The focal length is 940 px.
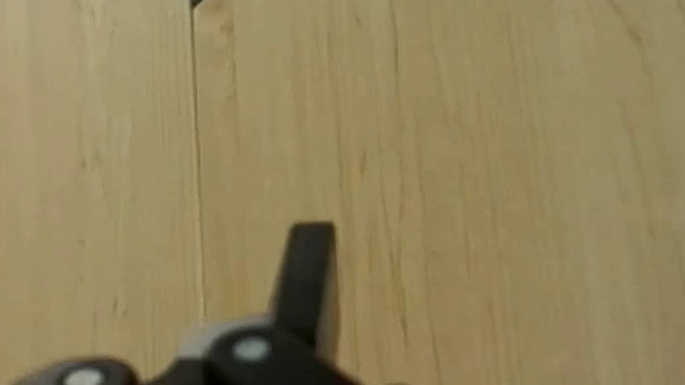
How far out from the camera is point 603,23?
285mm

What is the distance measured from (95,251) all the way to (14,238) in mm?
96

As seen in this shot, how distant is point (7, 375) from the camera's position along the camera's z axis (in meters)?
0.57

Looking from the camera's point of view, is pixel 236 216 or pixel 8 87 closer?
pixel 236 216

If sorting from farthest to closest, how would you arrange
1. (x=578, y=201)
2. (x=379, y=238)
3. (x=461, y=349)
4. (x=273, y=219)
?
1. (x=273, y=219)
2. (x=379, y=238)
3. (x=461, y=349)
4. (x=578, y=201)

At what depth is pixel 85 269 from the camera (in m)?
0.52

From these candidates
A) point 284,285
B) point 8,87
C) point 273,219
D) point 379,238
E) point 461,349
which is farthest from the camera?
point 8,87

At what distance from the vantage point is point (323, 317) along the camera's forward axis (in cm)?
13.0

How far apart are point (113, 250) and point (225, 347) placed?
39.5 centimetres

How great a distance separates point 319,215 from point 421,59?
79 millimetres

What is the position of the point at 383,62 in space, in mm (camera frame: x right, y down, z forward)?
(16, -50, 358)

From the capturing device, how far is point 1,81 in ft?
2.01

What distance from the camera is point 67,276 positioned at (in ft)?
1.74

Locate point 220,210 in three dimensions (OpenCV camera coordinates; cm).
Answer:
(-5.4, 0.8, 42.9)

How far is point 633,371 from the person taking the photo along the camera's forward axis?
270mm

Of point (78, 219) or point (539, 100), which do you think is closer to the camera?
point (539, 100)

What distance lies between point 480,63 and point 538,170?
46 mm

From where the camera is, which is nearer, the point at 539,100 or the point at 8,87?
the point at 539,100

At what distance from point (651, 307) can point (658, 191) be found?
3.4cm

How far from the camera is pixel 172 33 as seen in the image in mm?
471

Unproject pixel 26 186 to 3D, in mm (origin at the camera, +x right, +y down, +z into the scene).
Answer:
(-186, -4, 575)

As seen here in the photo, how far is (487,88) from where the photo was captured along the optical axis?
0.32 m

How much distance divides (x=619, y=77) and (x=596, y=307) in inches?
2.78
